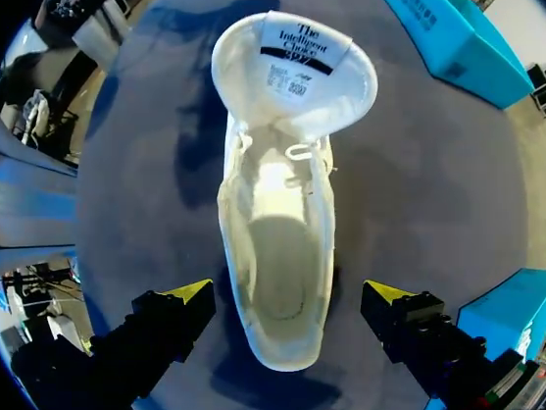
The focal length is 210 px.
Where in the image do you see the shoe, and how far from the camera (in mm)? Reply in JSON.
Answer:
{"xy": [280, 214], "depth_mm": 213}

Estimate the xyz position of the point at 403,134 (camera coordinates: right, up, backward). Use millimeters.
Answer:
(174, 96, -227)

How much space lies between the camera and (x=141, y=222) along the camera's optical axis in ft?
0.75

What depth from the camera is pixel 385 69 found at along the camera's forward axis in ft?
0.78

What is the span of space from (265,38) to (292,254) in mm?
190

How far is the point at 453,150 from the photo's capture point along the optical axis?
0.725 feet

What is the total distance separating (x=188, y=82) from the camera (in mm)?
246

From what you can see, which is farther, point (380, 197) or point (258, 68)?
point (380, 197)

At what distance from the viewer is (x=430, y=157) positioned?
222 millimetres

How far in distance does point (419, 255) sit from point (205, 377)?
339 millimetres

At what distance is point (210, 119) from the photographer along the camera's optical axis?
0.781 feet

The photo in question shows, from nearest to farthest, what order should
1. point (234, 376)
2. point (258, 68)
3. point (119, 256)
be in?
point (258, 68), point (234, 376), point (119, 256)

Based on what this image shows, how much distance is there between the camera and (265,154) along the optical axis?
0.696 feet

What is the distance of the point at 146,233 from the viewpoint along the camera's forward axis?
0.23 meters

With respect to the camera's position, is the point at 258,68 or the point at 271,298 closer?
the point at 258,68

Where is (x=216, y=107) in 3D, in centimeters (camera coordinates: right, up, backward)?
(-7.5, 12.6, -23.9)

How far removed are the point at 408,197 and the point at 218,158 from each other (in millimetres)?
238

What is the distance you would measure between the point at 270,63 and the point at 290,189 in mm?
138
